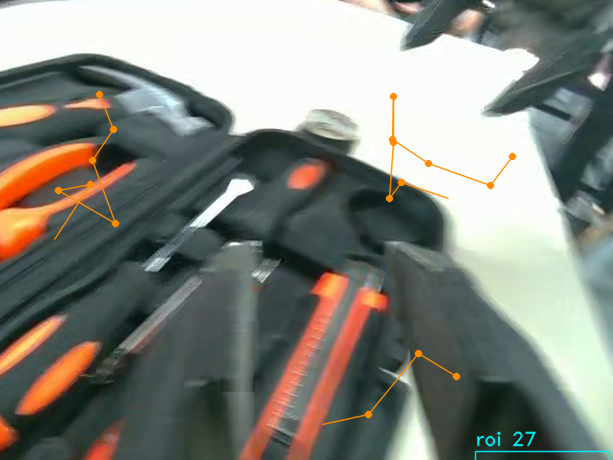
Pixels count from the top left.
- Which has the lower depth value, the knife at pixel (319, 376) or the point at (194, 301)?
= point at (194, 301)
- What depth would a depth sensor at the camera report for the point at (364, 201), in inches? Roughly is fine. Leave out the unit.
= 10
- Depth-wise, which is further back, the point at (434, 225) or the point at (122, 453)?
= point at (434, 225)
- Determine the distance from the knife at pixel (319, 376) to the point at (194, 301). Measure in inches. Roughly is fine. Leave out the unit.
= 4
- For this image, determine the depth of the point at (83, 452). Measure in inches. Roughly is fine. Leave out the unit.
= 5
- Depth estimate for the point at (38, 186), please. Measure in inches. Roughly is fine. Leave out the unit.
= 8
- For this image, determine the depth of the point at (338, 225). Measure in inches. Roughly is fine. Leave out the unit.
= 9
